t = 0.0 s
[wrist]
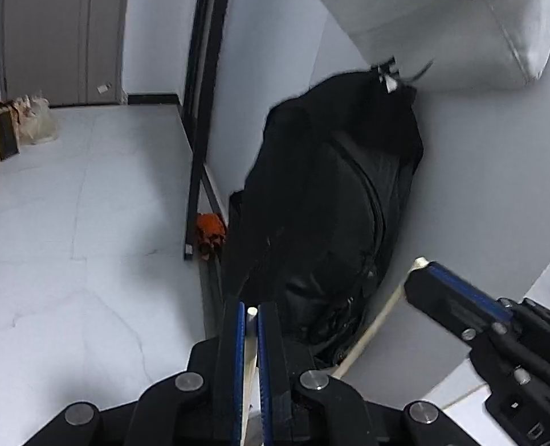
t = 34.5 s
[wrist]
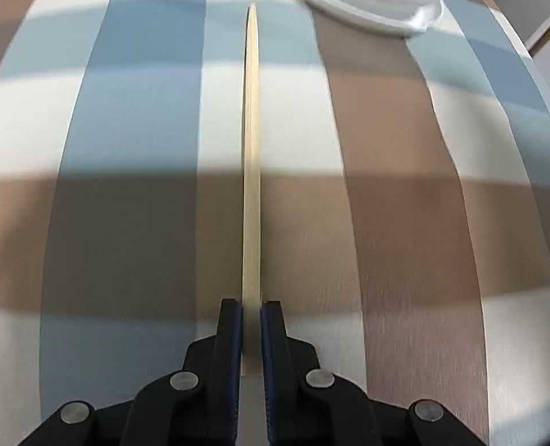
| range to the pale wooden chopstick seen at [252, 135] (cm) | 16.1 |
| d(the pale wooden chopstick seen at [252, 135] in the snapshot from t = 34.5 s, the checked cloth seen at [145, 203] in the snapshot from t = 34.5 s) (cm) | 5.8 |
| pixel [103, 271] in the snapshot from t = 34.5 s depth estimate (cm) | 13.0 |
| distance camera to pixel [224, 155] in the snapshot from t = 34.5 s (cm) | 15.6 |
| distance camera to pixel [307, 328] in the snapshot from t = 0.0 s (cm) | 46.2 |
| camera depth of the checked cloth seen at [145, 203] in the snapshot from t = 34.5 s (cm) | 14.3 |
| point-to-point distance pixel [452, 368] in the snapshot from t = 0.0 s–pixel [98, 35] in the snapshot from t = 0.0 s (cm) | 228.8 |
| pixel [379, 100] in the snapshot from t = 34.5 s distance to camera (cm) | 18.2 |
